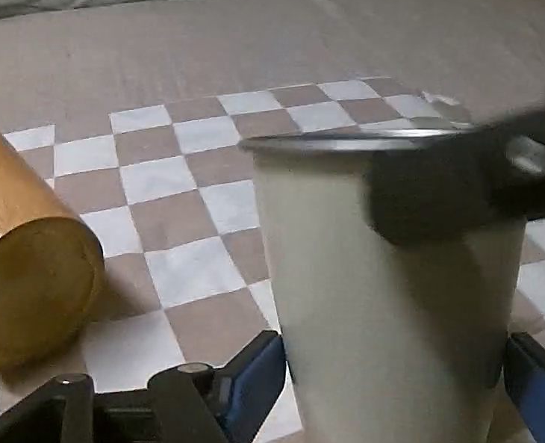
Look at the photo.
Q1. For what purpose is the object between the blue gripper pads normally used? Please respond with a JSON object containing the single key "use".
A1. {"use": "holding drinks"}

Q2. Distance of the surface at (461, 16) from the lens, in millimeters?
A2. 850 mm

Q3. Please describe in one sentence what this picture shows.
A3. A robotic gripper with blue pads is positioned around a pale cup-shaped container with a shiny rim, while a brown cylindrical object lies to the left on a patterned surface covering.

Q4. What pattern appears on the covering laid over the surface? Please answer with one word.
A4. Checkered

